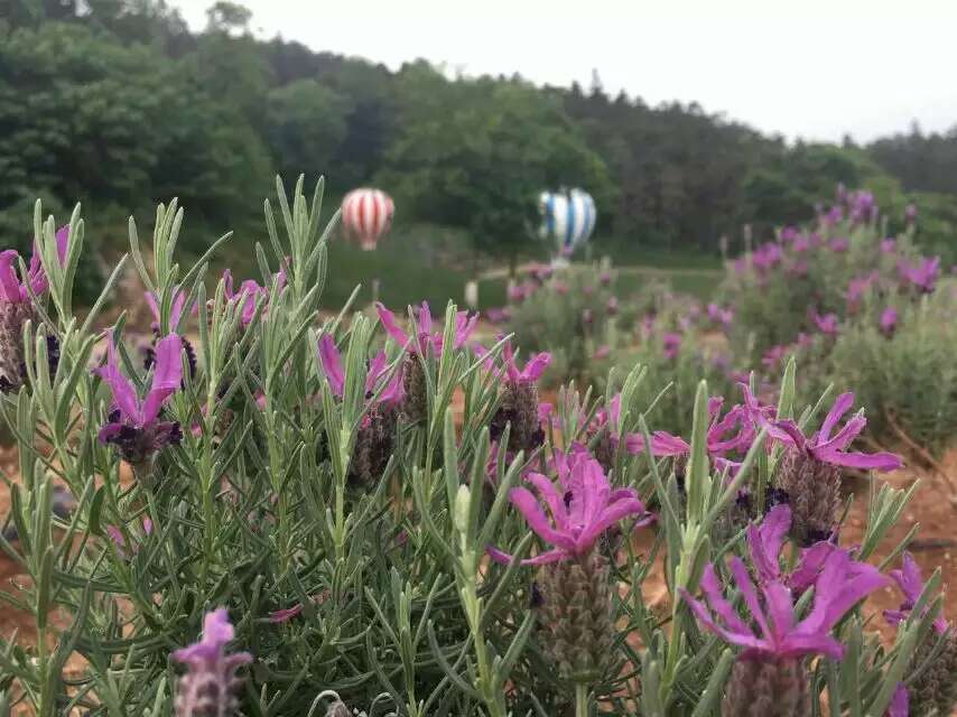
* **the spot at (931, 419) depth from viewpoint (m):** 0.410
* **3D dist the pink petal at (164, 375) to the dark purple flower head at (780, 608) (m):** 0.138
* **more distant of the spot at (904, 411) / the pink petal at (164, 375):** spot at (904, 411)
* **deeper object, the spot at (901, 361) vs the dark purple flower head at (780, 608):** spot at (901, 361)
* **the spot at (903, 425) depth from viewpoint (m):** 0.416
